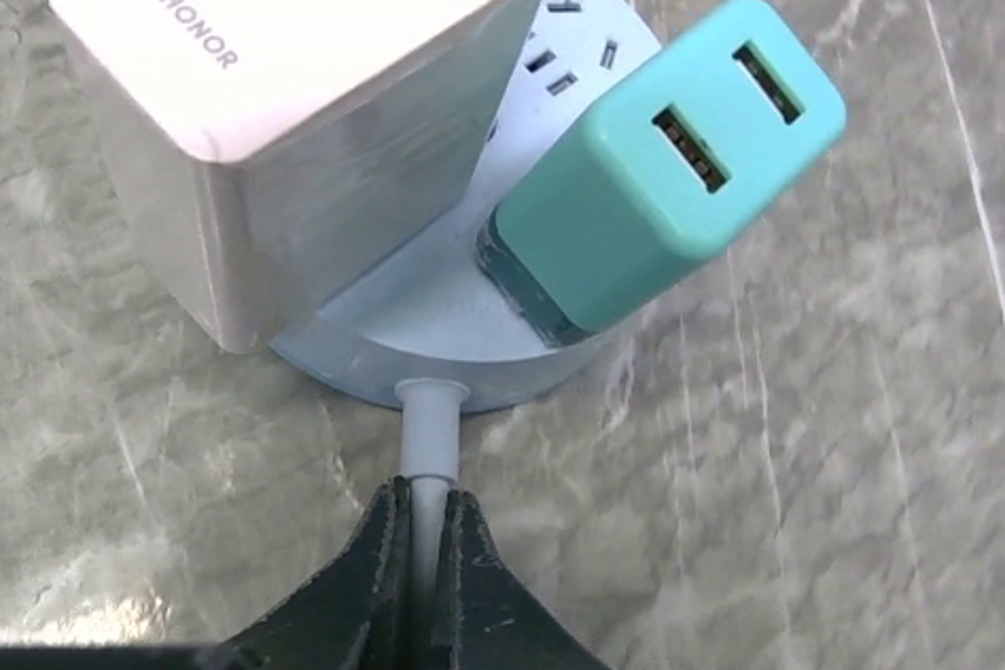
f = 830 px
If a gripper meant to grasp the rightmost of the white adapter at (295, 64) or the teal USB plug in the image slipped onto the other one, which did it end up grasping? the white adapter
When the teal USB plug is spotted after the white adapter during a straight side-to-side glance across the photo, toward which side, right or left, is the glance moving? right
